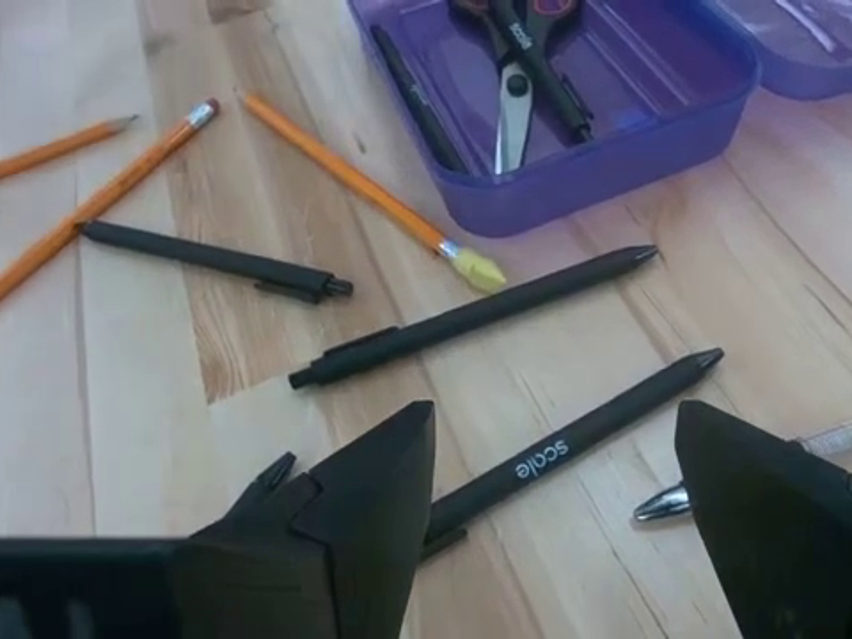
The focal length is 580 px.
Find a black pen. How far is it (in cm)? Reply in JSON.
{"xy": [396, 343], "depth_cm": 21.0}
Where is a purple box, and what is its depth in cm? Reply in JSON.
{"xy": [664, 61], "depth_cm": 27.9}
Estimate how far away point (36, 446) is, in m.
0.21
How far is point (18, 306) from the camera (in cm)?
24.7
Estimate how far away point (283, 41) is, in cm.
33.3
